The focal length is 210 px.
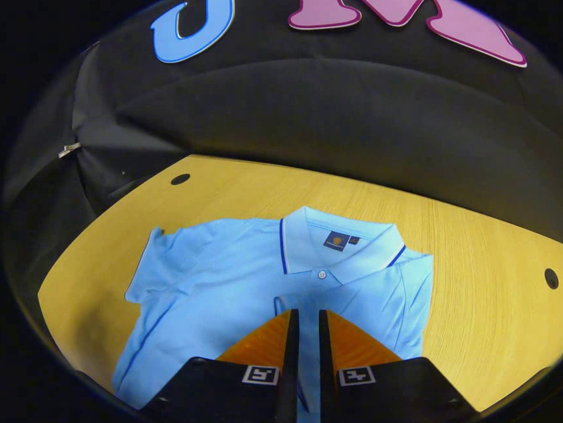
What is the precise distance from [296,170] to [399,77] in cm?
29.6

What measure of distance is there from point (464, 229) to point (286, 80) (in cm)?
40.3

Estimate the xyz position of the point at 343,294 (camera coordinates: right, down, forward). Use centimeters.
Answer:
(6.4, 10.2, 20.0)

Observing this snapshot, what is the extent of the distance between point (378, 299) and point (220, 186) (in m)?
0.37

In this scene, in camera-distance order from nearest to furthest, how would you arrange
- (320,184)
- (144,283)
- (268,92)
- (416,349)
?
(416,349), (144,283), (268,92), (320,184)

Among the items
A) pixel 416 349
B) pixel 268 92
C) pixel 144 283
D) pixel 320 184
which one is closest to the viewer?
pixel 416 349

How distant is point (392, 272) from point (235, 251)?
20.2cm

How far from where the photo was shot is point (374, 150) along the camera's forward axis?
0.31 m

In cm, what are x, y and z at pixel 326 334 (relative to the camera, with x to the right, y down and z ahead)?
(2.3, 8.0, 9.9)

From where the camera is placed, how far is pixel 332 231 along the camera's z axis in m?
0.28

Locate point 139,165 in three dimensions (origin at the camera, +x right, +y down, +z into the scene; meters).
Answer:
(-0.557, -0.205, 0.654)

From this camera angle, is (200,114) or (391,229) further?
(200,114)

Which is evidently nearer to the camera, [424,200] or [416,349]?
[416,349]

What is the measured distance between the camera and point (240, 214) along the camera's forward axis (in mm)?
339

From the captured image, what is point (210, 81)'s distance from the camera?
33.2 cm

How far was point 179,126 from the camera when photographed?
1.620 ft

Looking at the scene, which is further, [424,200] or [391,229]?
[424,200]

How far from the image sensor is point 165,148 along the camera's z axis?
59.2 centimetres

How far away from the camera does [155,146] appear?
0.58m

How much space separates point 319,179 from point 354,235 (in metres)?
0.17

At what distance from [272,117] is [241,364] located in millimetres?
399

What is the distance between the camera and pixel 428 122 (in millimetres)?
216

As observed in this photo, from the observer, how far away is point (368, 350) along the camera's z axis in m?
0.07
